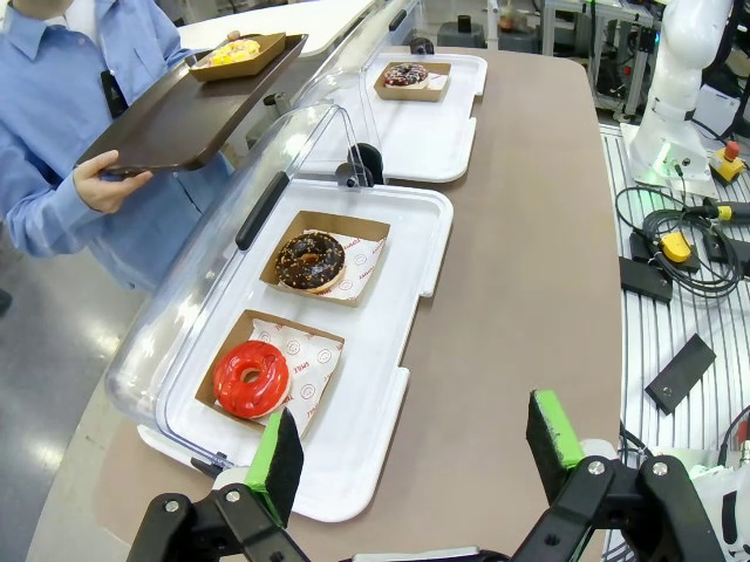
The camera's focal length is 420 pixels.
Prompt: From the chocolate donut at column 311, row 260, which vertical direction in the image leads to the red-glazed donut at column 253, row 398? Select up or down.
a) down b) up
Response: a

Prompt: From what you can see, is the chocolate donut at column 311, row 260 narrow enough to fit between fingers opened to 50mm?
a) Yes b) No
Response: b

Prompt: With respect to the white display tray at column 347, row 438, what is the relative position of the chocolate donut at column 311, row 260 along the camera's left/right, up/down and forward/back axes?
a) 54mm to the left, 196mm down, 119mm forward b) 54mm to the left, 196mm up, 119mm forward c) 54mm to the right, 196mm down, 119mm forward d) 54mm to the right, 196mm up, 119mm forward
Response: b

